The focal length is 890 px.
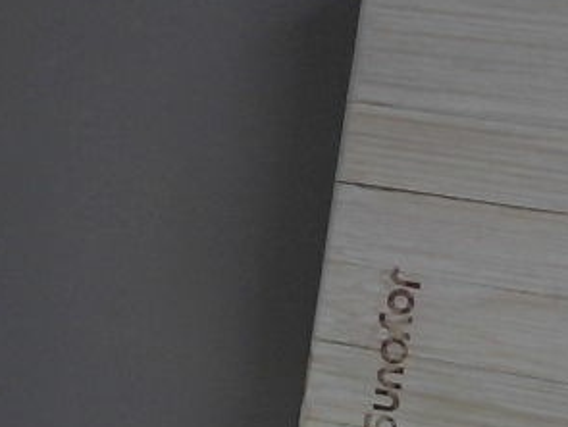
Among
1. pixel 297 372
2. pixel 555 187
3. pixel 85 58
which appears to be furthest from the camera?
pixel 85 58

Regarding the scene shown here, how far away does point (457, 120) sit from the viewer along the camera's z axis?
0.244 metres

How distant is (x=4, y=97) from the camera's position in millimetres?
301

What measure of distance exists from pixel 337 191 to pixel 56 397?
0.378 ft

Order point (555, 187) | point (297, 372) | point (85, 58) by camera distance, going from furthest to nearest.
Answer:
point (85, 58), point (297, 372), point (555, 187)

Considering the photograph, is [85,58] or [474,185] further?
[85,58]

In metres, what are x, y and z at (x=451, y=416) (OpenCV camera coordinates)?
(0.046, 0.056, 0.239)

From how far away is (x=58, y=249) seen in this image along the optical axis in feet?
0.961

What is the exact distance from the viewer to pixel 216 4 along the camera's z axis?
28.1 cm

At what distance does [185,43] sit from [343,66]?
5.0 cm

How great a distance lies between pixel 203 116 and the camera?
281mm

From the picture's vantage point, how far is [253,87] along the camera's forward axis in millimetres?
277

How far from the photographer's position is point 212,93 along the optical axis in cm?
28.0

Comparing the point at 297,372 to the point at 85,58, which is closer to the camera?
the point at 297,372

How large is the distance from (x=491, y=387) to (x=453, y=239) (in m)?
0.042

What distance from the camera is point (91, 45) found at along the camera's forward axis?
293 millimetres

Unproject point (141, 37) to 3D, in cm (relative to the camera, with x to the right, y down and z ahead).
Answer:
(-4.3, -5.4, 28.8)

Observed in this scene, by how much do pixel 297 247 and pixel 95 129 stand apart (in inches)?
2.96

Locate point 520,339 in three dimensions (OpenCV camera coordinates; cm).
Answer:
(6.4, 3.4, 23.5)

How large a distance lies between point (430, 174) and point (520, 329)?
0.163 feet

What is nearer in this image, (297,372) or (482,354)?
(482,354)

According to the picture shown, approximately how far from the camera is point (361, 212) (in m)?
0.251

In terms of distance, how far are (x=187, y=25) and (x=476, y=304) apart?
0.124m
